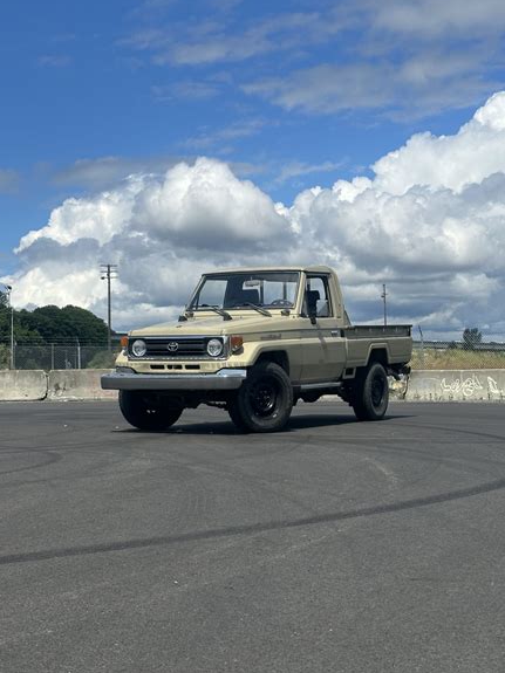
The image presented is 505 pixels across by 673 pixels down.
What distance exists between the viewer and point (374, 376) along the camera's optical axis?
52.1 ft

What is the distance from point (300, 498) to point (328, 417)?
9.09 m

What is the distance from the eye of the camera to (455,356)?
102 ft

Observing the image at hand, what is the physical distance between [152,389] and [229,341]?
115 cm

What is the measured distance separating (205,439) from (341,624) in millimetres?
8260

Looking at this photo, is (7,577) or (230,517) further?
(230,517)

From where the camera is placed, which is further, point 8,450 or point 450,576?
point 8,450

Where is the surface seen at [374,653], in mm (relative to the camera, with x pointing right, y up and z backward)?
(505, -1317, -4365)

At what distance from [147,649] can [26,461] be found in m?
6.84

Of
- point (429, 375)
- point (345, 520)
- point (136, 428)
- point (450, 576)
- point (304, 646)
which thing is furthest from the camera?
point (429, 375)

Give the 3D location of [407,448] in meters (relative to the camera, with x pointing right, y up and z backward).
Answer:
(1.71, -1.24, -11.60)

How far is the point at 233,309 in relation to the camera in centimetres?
1455

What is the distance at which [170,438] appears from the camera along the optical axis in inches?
521

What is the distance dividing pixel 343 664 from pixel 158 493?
4.50m

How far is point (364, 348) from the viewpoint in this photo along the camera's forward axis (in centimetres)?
1554

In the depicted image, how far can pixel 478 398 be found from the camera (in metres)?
24.1

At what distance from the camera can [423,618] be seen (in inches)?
192

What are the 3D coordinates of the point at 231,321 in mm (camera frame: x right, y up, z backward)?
(-278, 200, -13837)

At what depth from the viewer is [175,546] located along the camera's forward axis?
646 cm

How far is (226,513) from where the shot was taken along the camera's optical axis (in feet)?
24.8

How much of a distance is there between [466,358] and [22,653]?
27.1m

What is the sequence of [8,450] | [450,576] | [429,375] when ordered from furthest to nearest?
[429,375]
[8,450]
[450,576]

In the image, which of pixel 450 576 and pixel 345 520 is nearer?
pixel 450 576
